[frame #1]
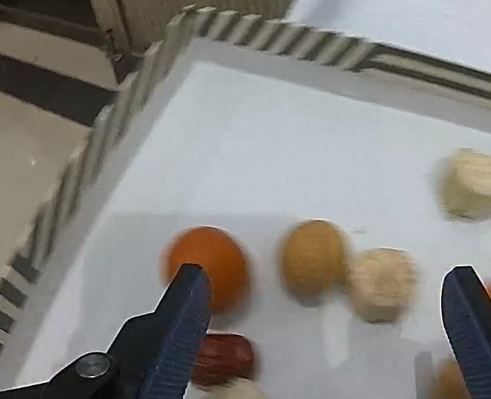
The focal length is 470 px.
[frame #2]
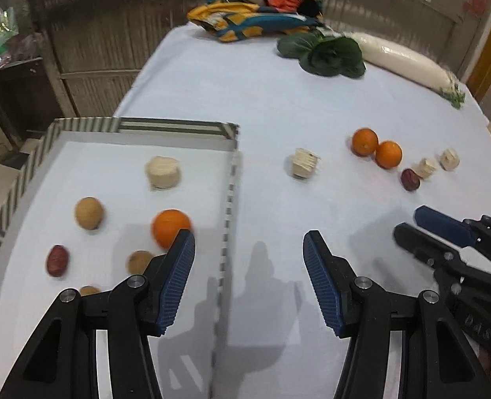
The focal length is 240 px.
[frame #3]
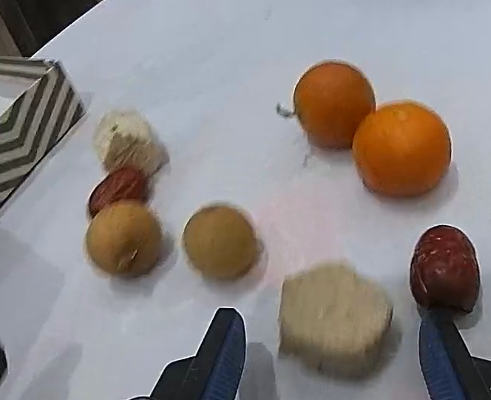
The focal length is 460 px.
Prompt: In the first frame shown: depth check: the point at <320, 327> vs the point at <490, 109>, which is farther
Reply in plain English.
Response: When the point at <320, 327> and the point at <490, 109> are compared by camera distance, the farther is the point at <490, 109>.

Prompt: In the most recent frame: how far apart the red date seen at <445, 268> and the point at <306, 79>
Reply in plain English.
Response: The direct distance between the red date seen at <445, 268> and the point at <306, 79> works out to 3.5 in.

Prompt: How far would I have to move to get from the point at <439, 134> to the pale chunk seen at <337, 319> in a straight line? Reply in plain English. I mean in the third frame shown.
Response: distance from the point at <439, 134> to the pale chunk seen at <337, 319> is roughly 2.7 in

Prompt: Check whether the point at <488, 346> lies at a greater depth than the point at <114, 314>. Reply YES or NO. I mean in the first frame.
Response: NO

